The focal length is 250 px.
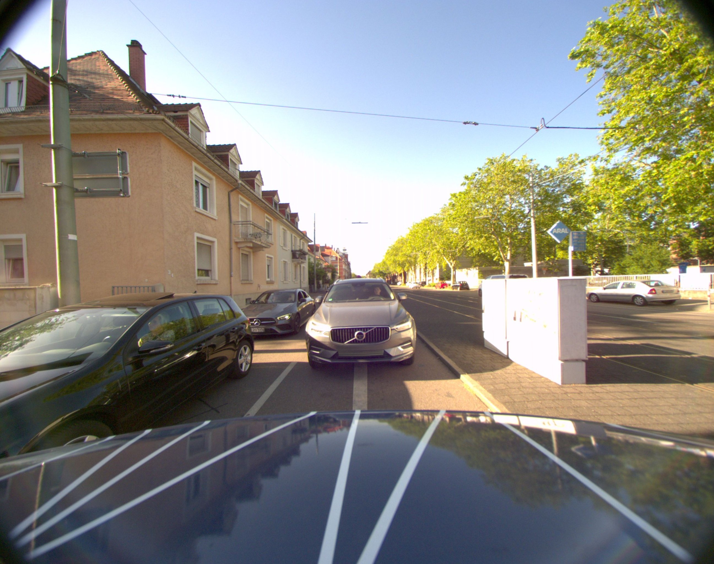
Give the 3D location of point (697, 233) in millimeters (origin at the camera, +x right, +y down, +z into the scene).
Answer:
(57826, -8811, 42795)

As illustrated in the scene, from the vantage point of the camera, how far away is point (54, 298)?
19.4ft

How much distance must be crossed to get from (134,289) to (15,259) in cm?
482

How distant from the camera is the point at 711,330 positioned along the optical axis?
686cm

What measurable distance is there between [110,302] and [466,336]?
38.9 ft

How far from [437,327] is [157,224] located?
10619 millimetres

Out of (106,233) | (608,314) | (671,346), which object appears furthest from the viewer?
(608,314)

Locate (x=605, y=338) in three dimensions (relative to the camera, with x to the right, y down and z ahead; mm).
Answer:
(6183, 1337, 6283)

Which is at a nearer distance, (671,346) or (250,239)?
(671,346)

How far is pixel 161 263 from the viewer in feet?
30.2

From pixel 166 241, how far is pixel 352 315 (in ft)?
29.4

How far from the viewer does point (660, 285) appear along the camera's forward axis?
43.8 ft

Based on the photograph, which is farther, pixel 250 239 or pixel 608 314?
pixel 250 239

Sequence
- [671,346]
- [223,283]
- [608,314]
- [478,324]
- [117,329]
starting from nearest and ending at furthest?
[117,329] → [671,346] → [478,324] → [608,314] → [223,283]

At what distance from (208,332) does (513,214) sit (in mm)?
31420

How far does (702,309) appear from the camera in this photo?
11863mm

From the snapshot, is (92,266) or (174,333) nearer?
(174,333)

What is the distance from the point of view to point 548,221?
25108 millimetres

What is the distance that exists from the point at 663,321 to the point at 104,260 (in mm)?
19766

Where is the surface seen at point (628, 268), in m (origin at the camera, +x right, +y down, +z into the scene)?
(25.09, -1.48, 23.28)

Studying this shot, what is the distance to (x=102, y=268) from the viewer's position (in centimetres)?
924

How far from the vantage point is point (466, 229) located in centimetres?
3002

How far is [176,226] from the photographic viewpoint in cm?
1002
